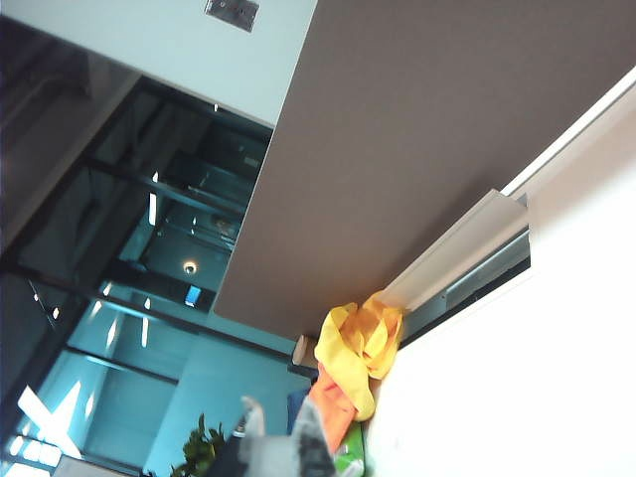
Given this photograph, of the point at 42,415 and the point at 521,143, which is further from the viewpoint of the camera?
the point at 42,415

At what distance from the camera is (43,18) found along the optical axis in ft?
6.516

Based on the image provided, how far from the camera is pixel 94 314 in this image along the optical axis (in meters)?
4.278

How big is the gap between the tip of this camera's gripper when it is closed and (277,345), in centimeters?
329.2

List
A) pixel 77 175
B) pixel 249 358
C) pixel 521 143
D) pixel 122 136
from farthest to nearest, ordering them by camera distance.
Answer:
pixel 122 136 → pixel 77 175 → pixel 249 358 → pixel 521 143

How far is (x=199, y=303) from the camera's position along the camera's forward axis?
4864mm

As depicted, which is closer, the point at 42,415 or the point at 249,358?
the point at 249,358

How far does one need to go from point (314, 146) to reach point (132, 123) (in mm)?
4474

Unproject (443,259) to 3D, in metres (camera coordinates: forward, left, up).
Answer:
(0.708, -0.188, -0.036)

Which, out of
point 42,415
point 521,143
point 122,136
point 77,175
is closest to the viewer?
point 521,143

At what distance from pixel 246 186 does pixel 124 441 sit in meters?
2.828

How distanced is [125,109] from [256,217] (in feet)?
11.231

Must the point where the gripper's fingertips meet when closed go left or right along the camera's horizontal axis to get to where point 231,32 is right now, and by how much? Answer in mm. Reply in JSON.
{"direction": "left", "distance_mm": 395}

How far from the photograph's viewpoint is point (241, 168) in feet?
17.380

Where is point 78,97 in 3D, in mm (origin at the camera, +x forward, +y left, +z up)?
(3476, 1880, 1066)

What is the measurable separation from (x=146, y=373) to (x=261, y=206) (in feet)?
12.663

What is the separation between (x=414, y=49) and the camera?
481 mm

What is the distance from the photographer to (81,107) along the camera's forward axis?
3479 millimetres

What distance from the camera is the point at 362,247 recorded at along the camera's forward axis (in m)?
0.790

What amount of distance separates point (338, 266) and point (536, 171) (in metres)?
0.386

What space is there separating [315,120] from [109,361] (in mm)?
4190

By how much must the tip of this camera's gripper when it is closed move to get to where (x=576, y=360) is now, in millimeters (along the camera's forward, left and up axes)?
(323, -242, -76)

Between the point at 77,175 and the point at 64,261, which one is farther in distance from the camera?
the point at 64,261

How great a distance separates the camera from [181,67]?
2.068m

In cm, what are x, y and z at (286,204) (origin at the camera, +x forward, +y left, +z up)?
(73.1, 6.0, 5.3)

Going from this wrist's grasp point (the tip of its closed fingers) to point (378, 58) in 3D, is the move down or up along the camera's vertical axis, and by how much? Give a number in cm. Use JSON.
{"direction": "up", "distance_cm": 23.3}

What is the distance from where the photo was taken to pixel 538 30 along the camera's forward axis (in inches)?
17.43
